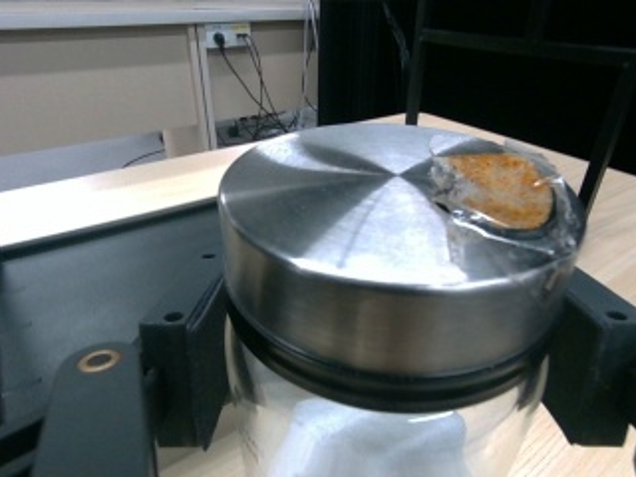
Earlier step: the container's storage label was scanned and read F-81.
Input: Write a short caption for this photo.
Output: A clear jar with a shiny metal lid stands between dark gripper parts near a wooden surface.
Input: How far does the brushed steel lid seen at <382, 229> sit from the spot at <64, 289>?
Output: About 290 millimeters
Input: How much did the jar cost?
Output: I can't tell what the jar cost from a photo.
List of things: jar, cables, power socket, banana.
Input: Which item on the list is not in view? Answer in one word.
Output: Banana
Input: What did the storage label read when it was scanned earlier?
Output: The storage label read F-81.
